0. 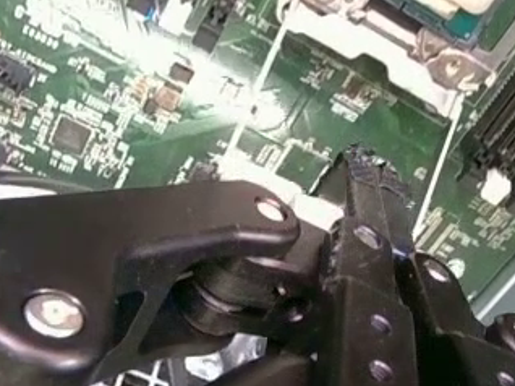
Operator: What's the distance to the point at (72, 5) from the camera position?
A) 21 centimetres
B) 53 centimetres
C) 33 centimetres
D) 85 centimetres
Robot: A)
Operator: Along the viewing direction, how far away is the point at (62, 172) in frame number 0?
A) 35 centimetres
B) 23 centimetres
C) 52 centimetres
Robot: B)
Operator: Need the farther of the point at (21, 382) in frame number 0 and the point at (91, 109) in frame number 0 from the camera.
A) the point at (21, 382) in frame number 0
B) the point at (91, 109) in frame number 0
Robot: B)
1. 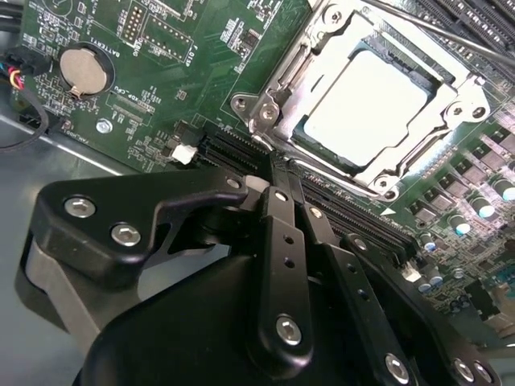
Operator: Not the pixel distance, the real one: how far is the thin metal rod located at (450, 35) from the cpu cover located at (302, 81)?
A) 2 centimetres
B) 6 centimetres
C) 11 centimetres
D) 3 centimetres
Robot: B)
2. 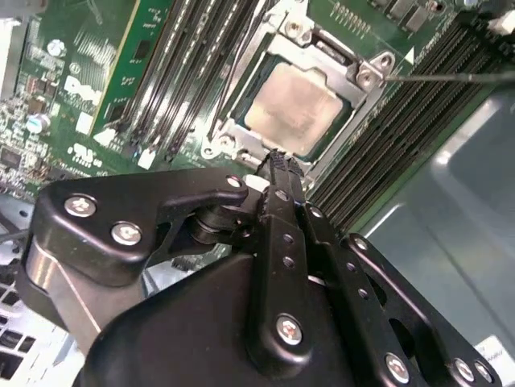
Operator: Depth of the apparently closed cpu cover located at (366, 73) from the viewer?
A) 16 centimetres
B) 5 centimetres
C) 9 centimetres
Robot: A)
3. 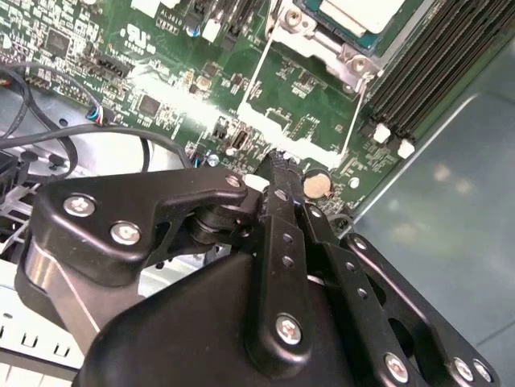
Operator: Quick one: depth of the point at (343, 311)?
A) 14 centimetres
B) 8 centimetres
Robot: B)
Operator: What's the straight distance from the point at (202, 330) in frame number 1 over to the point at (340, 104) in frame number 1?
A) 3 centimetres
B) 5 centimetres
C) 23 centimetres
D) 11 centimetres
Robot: D)
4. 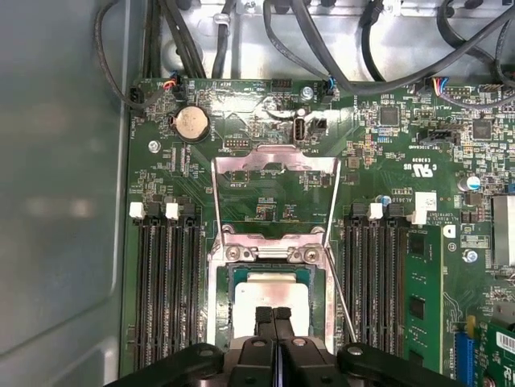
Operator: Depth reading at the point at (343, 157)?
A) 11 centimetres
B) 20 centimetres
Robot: B)
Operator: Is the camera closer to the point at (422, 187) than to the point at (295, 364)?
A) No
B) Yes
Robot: A)
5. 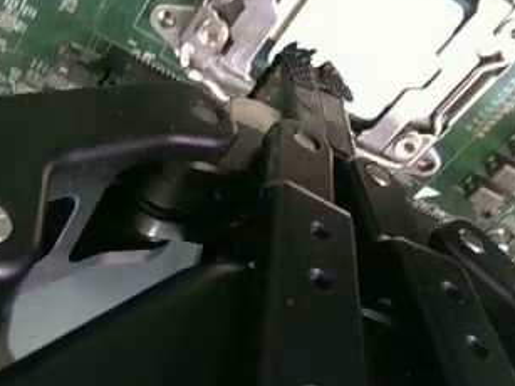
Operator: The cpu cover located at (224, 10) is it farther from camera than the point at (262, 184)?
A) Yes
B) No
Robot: A)
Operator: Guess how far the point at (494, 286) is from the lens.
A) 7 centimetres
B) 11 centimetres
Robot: B)
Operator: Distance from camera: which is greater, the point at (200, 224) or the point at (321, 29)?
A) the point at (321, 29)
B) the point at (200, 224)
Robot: A)
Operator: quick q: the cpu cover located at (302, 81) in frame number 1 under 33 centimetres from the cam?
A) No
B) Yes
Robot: B)
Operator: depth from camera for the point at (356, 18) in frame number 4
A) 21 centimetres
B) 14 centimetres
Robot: A)
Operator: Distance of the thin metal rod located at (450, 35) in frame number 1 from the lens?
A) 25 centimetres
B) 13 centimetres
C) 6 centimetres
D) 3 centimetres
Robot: B)
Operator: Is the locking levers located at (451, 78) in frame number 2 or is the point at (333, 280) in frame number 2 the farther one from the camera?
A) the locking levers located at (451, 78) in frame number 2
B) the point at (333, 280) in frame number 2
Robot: A)
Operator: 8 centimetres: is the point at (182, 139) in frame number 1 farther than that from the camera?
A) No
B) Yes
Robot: B)
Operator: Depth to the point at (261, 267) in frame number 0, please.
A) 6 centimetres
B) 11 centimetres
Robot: B)
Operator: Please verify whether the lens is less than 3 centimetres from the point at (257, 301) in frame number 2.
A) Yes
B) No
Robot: B)
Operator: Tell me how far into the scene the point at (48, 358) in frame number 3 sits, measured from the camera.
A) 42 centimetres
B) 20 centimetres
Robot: B)
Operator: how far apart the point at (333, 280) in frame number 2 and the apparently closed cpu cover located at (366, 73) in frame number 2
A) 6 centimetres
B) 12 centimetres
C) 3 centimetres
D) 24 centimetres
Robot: B)
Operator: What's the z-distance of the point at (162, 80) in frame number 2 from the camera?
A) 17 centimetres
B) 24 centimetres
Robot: A)
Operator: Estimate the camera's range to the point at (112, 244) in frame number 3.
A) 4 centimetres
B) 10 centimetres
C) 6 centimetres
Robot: C)
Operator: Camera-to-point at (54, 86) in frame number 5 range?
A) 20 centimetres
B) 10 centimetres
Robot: A)
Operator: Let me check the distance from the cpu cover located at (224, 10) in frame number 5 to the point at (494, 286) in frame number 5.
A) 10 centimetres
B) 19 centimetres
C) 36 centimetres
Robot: A)
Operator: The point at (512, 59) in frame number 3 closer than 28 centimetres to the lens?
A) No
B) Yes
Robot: B)
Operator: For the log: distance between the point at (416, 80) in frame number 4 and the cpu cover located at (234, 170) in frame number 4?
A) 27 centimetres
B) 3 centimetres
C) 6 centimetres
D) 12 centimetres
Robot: D)
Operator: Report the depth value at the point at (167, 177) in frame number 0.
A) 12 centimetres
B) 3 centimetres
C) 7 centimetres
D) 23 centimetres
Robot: D)
